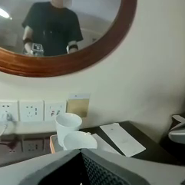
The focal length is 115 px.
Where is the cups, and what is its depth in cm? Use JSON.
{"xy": [80, 140], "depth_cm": 29.7}
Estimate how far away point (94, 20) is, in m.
0.41
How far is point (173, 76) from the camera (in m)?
0.75
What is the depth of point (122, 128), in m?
0.57
